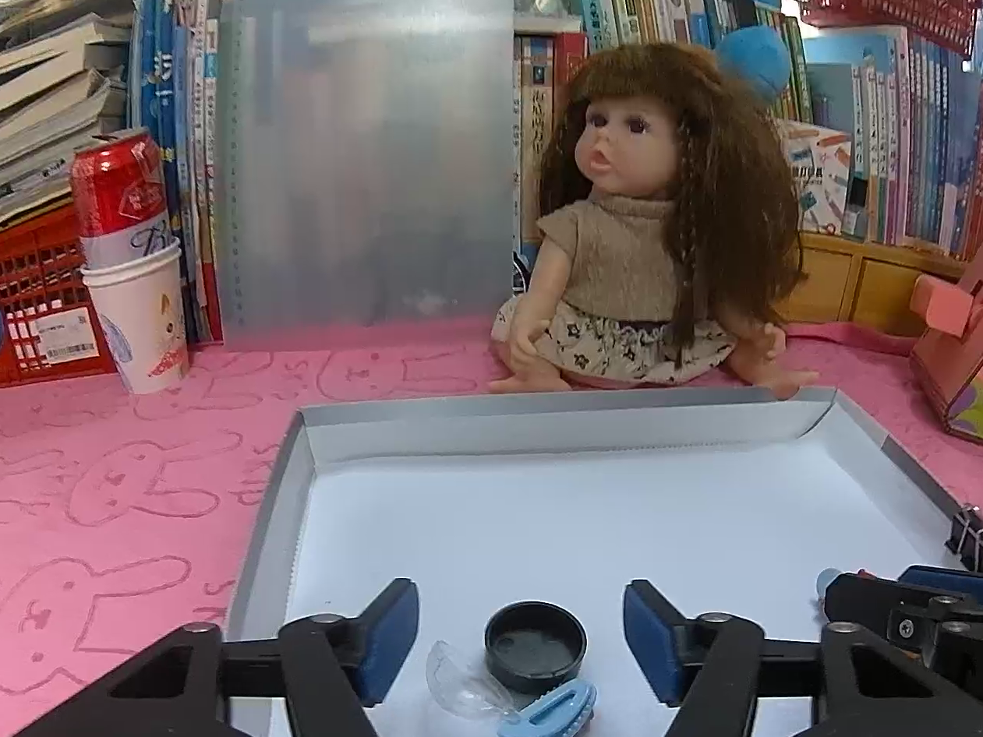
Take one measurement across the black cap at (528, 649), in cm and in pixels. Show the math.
Real size: about 3.4 cm
Opposite edges: (485, 649), (585, 649)
Size in pixels = 585 - 485 = 100 px
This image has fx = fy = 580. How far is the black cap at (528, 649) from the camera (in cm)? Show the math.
Distance from the camera = focal length * real size / size in pixels = 580 * 3.4 / 100 = 19.7 cm
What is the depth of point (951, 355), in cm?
35.2
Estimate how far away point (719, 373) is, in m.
0.385
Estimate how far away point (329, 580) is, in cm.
21.9
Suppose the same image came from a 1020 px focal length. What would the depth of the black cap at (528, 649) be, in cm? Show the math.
Distance from the camera = focal length * real size / size in pixels = 1020 * 3.4 / 100 = 34.7 cm
